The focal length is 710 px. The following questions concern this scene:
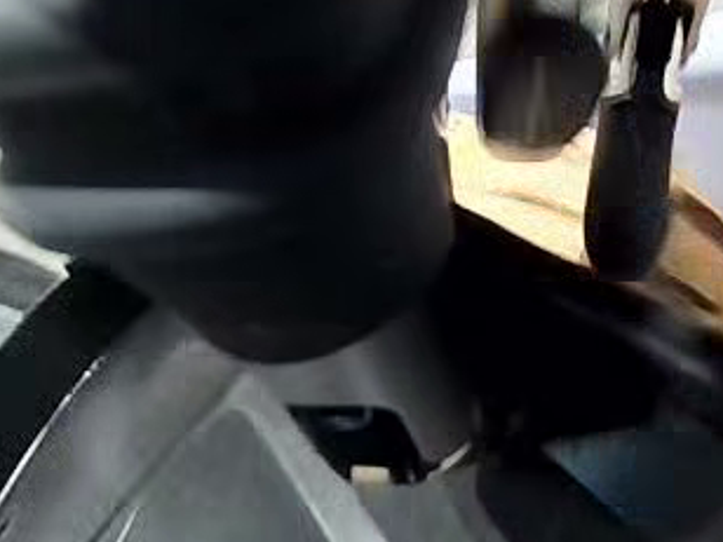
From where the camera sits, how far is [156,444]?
6.57 inches

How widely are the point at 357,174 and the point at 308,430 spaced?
0.161ft

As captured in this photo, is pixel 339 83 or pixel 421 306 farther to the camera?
pixel 421 306

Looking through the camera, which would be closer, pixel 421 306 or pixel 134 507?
pixel 421 306

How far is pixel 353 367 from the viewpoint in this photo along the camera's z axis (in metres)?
0.091

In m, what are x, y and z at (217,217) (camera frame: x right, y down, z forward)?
(-0.012, -0.005, 0.061)

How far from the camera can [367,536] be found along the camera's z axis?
0.348ft

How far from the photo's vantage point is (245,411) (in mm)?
148

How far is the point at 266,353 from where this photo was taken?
0.082 metres

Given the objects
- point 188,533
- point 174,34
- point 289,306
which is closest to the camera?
point 174,34

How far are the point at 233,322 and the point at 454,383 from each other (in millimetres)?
31

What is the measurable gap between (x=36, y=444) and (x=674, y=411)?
18.2 centimetres

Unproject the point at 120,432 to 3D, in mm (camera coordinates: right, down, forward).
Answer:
(-55, 37, 181)

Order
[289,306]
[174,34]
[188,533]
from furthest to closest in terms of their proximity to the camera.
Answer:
[188,533] > [289,306] > [174,34]

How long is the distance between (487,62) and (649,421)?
49mm

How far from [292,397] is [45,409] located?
0.138 metres

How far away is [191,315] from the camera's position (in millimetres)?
75

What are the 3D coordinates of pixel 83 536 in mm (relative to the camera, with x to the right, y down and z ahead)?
(-59, 56, 171)

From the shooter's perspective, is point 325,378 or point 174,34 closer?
point 174,34

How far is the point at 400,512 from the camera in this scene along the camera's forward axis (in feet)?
0.332

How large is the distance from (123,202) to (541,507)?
0.192ft

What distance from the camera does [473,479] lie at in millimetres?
94

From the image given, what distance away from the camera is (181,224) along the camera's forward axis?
62 millimetres
